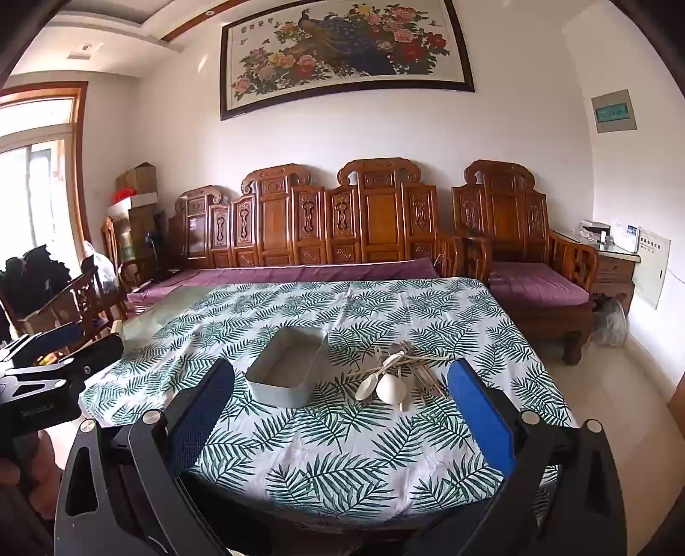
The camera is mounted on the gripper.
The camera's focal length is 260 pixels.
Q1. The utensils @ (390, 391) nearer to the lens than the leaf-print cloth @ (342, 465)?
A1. No

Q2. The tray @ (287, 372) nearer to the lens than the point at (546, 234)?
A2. Yes

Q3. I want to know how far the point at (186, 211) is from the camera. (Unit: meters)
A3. ~1.833 m

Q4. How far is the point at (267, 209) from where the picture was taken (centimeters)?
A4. ~169.8 cm

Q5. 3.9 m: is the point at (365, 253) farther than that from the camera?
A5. No

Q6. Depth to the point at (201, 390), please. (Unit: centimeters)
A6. ~8.6 cm

